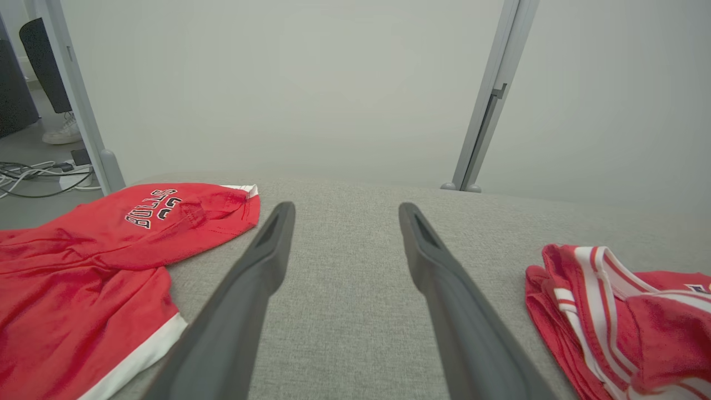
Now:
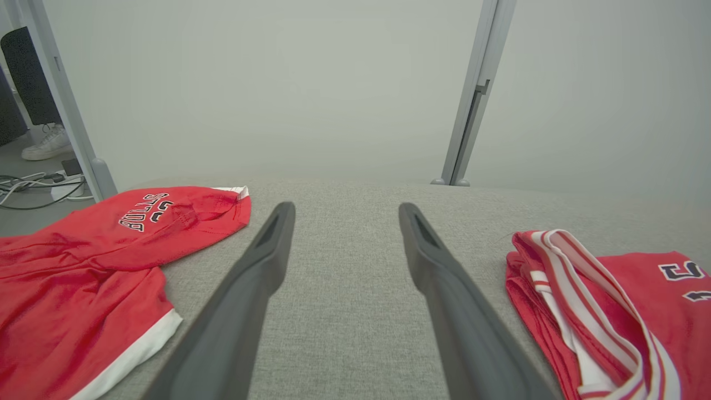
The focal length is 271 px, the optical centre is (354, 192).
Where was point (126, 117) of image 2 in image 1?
[137, 109]
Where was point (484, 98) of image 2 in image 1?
[500, 102]
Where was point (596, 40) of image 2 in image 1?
[619, 47]
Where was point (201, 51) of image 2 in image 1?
[214, 45]
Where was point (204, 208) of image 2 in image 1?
[212, 206]
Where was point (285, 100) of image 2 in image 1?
[297, 98]
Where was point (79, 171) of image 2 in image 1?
[87, 161]
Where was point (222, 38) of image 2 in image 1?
[235, 32]
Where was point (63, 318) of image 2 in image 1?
[64, 318]
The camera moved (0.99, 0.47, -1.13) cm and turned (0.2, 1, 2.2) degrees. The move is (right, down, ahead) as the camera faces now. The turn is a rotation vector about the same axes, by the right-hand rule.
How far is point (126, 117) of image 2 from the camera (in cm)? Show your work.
Match in image 1: (137, 109)
Lens distortion: small
Corrected for the turn = (137, 109) rotated by (-0.2, -1, -2.2) degrees = (126, 117)
Parallax in x = 126 − 126 = 0 px, too small to triangulate
Depth by eye ≈ 69.0 cm
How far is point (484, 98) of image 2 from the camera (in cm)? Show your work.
Match in image 1: (500, 102)
Lens distortion: small
Corrected for the turn = (500, 102) rotated by (-0.2, -1, -2.2) degrees = (490, 98)
Parallax in x = 490 − 484 = 6 px, too small to triangulate
Depth by eye ≈ 64.6 cm
